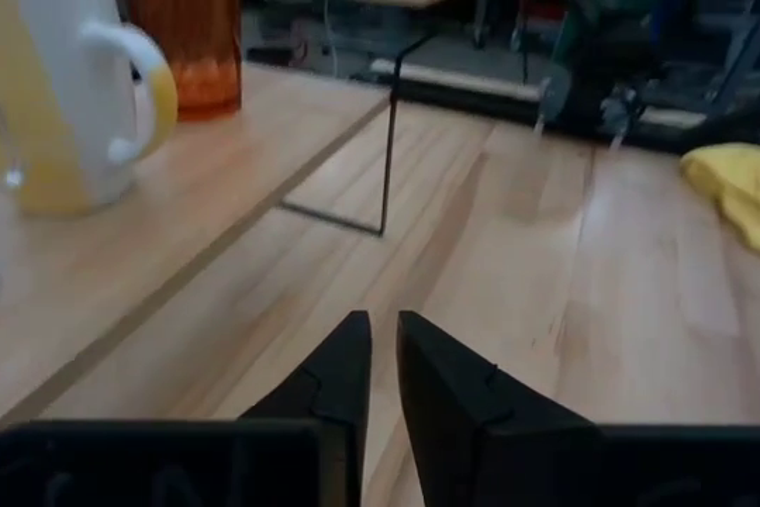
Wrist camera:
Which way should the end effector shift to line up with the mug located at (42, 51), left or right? left
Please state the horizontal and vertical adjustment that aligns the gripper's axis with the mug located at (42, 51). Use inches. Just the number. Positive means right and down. [-5.0, -2.8]
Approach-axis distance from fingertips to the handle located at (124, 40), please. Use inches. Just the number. 4.1
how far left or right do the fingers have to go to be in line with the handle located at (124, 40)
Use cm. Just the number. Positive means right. -10.0
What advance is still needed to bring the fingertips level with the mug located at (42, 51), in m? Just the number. 0.092
